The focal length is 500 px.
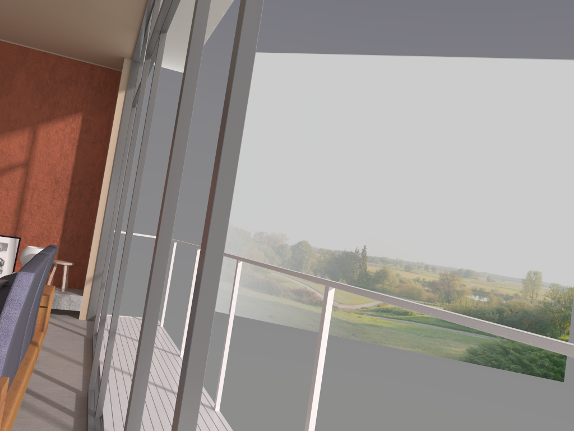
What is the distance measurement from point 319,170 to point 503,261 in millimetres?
8657

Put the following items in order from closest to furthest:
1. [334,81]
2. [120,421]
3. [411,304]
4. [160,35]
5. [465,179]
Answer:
[411,304] < [120,421] < [160,35] < [465,179] < [334,81]

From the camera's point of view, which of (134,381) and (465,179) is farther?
(465,179)

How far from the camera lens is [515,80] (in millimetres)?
20642

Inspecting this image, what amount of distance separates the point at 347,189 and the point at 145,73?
63.0ft

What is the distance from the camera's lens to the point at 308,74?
76.9ft

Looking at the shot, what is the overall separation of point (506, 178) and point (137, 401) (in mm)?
21316

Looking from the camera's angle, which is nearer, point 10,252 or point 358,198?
point 10,252

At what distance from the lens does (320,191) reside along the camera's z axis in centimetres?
2266

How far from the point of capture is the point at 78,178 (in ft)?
20.8

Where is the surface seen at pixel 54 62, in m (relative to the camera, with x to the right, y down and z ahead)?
(-2.92, -1.92, 6.24)

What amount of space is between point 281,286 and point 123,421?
65.7 ft

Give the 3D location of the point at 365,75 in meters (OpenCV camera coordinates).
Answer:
(3.58, -6.36, 22.60)

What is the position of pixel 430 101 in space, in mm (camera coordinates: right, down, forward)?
(6246, -4931, 21596)

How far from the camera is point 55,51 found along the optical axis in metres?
6.18

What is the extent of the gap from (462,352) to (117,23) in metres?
19.1

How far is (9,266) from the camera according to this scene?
5.98 meters

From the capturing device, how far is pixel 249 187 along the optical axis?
23737mm

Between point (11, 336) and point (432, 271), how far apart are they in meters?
20.2

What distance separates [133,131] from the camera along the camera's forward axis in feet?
11.3

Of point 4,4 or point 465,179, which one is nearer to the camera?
point 4,4

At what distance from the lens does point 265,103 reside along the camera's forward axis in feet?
78.5

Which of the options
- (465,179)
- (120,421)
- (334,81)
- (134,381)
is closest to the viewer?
(134,381)
